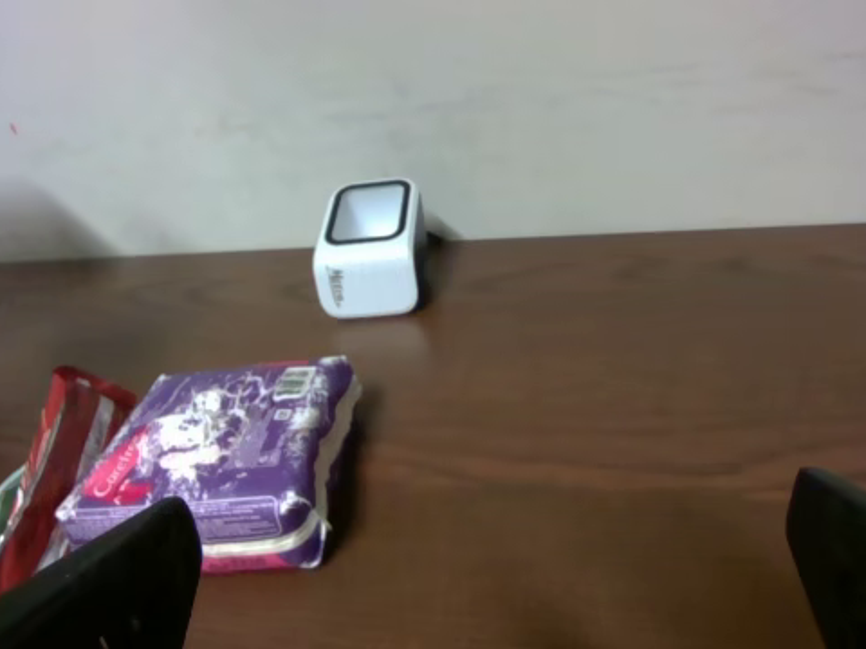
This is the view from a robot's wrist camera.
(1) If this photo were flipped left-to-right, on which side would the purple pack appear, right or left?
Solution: Right.
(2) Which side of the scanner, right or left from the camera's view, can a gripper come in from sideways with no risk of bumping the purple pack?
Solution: Right.
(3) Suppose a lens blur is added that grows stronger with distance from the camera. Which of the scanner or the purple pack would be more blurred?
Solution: The scanner.
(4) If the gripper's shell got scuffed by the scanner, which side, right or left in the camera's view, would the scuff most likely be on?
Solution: Left.
